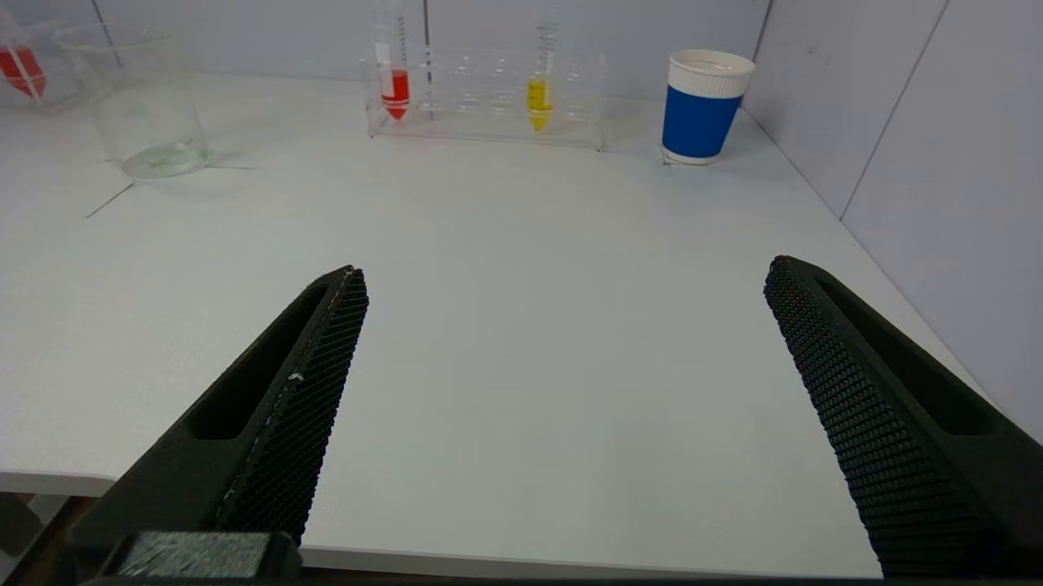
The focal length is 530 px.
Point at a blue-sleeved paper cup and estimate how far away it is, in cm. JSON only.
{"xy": [711, 74], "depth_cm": 45.6}
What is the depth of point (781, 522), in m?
0.225
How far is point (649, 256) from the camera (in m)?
0.381
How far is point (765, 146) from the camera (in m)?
0.561
